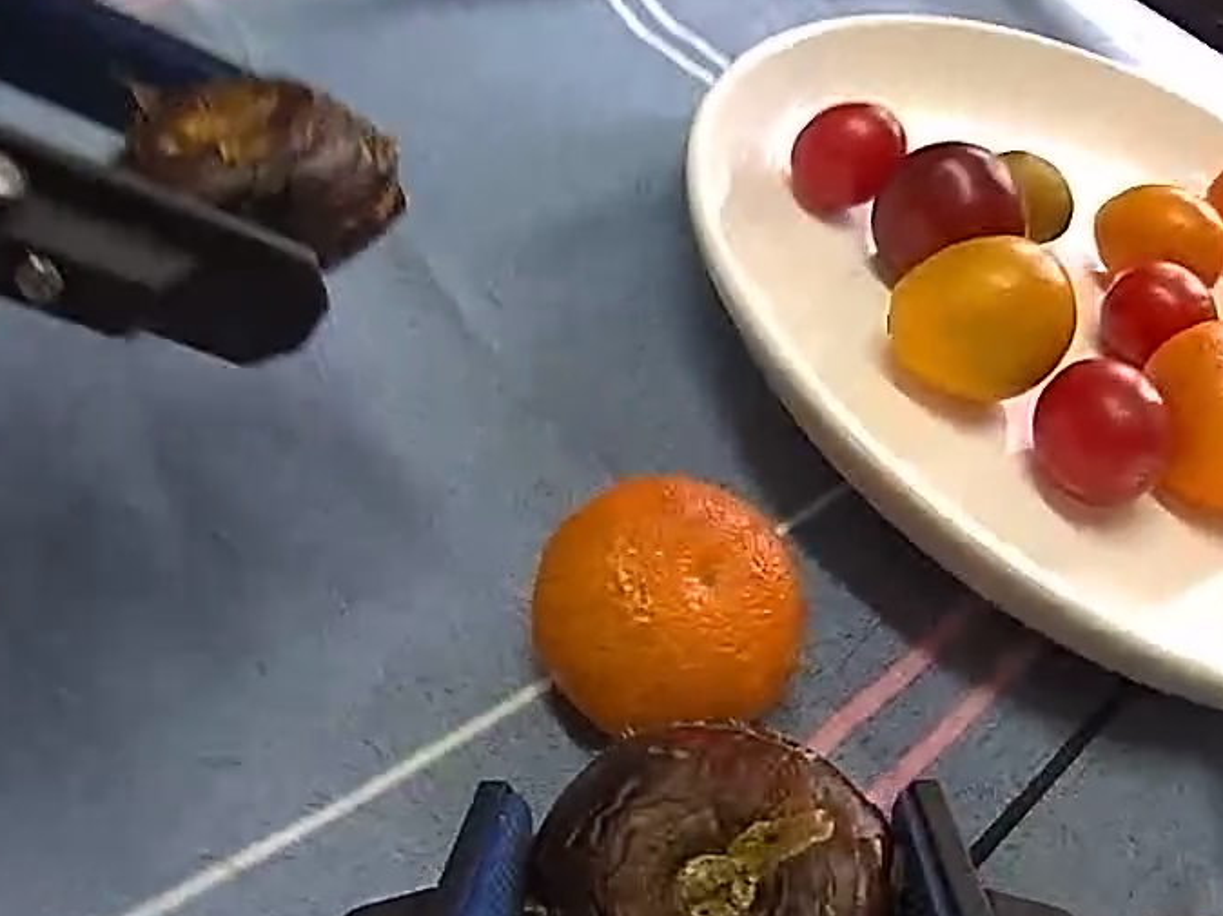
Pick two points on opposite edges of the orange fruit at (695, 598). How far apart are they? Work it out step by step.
Real size ≈ 4.3 cm
Edges: (531, 617), (800, 586)
Size in pixels = √((800 − 531)² + (617 − 586)²) = 271 px
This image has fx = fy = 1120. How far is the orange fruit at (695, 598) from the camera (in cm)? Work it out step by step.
Distance = focal length × real size / size in pixels = 1120 × 4.3 / 271 = 17.8 cm
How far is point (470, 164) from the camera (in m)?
0.27
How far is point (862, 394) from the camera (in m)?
0.24
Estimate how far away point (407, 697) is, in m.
0.18
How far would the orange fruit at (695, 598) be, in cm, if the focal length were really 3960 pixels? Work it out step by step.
Distance = focal length × real size / size in pixels = 3960 × 4.3 / 271 = 62.8 cm
